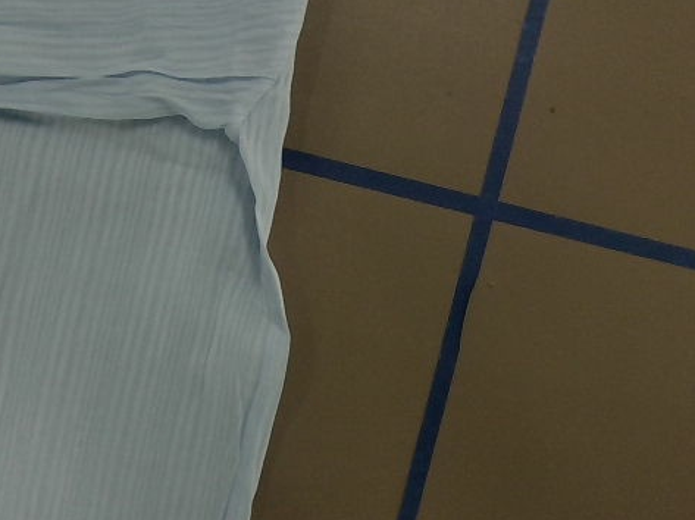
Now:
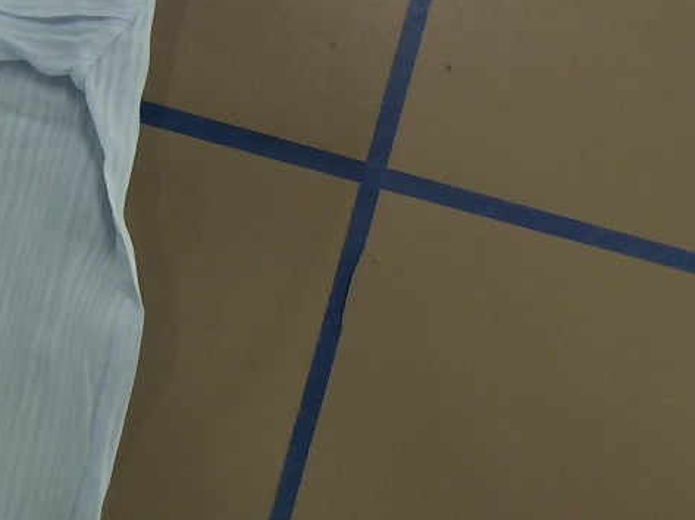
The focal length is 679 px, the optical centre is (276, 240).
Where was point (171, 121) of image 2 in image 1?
[308, 165]
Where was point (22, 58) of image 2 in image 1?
[180, 114]
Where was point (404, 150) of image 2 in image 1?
[513, 185]
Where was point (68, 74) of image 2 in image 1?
[222, 127]
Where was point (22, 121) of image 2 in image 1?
[178, 169]
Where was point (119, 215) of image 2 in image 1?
[265, 250]
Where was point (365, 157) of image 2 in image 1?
[478, 192]
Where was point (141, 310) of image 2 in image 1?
[287, 335]
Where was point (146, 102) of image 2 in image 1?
[287, 149]
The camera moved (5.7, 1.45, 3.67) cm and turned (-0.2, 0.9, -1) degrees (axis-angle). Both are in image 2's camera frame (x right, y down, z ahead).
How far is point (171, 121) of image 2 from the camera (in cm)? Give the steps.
Same point in image 1: (308, 165)
Lens distortion: small
Corrected for the turn = (308, 165) rotated by (0.2, -0.9, 1) degrees = (299, 163)
Disparity in x = 299 - 171 = 128 px
Pixels from centre = 299 - 276 = 23 px
Depth = (focal length × move right - pixels from centre × move ahead) / disparity = (679 × 5.7 - 23 × 3.67) / 128 = (3870.3 - 84.41) / 128 = 3785.89 / 128 = 29.6 cm
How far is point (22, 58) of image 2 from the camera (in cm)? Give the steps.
Same point in image 1: (180, 114)
Lens distortion: small
Corrected for the turn = (180, 114) rotated by (0.2, -0.9, 1) degrees = (171, 109)
Disparity in x = 171 - 22 = 149 px
Pixels from centre = 171 - 276 = -105 px
Depth = (focal length × move right - pixels from centre × move ahead) / disparity = (679 × 5.7 - (-105) × 3.67) / 149 = (3870.3 - (-385.35)) / 149 = 4255.65 / 149 = 28.6 cm
